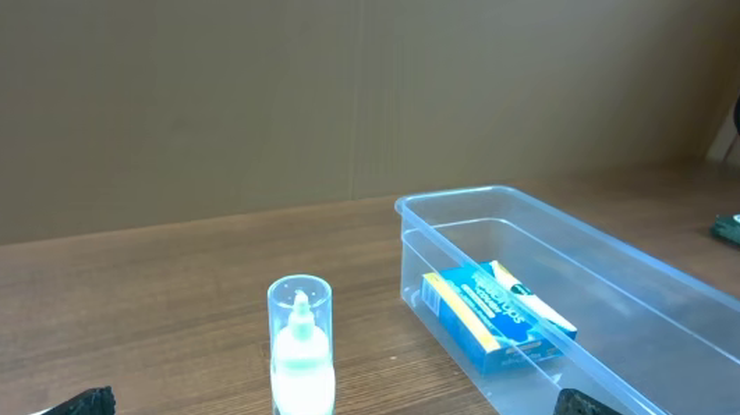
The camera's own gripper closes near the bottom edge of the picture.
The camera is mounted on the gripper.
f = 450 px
### Measured only along the gripper's pointing direction, how far away from the fingertips is the container at <672, 355>? A rough figure will do.
7 inches forward.

### How much left-right adjustment before the fingers are lined up with the container at <672, 355>? A rough figure will do.
Maybe 9 inches right.

